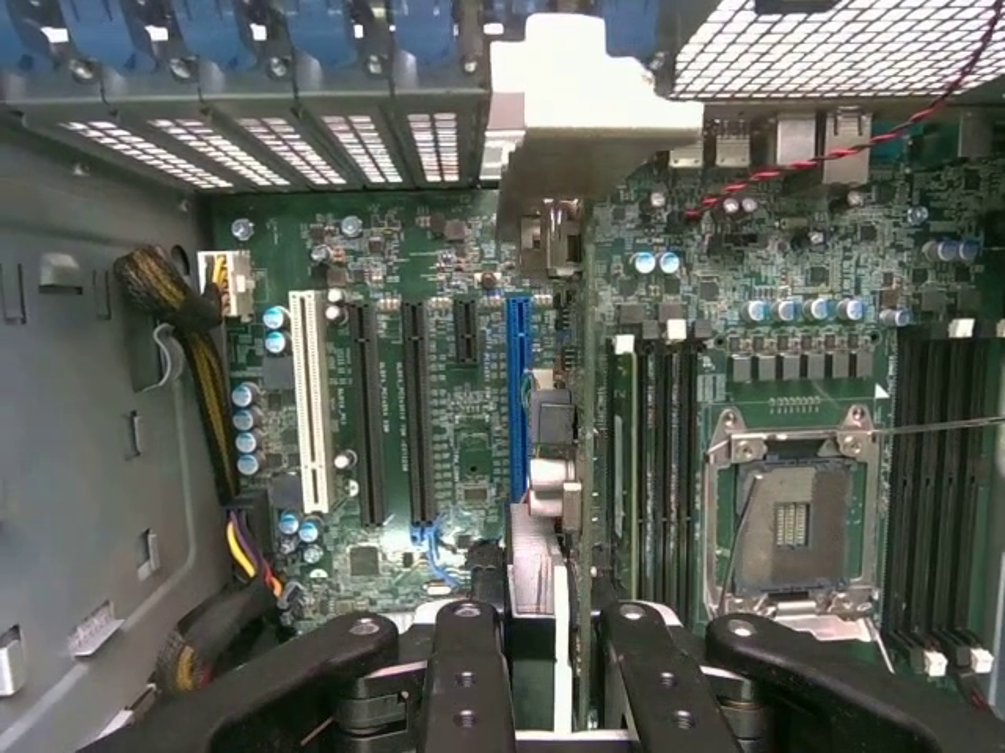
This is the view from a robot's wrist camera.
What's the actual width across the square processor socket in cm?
roughly 4.4 centimeters
